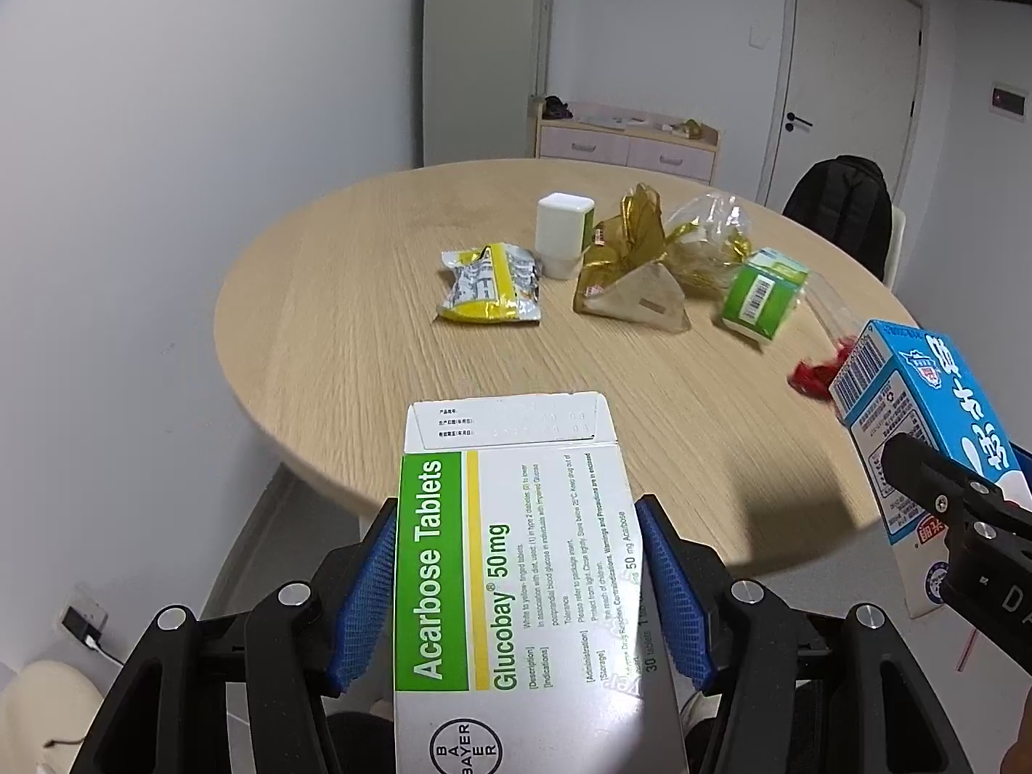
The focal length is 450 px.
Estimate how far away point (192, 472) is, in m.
0.713
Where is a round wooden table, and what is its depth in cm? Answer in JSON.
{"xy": [349, 330], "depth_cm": 30.0}
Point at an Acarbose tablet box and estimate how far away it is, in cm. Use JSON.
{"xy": [523, 599], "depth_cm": 9.2}
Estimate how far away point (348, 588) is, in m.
0.078
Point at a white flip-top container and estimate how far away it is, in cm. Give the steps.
Position in the image: (561, 234)
Endpoints: (534, 233), (586, 239)
Apparent span = sqrt((586 - 534)^2 + (239 - 233)^2) = 52 px
True span ≈ 4.2 cm
Distance from the camera = focal length * true span / apparent span = 450 * 4.2 / 52 = 36.3 cm
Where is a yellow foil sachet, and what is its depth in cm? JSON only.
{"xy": [491, 284], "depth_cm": 31.7}
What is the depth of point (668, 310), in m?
0.298
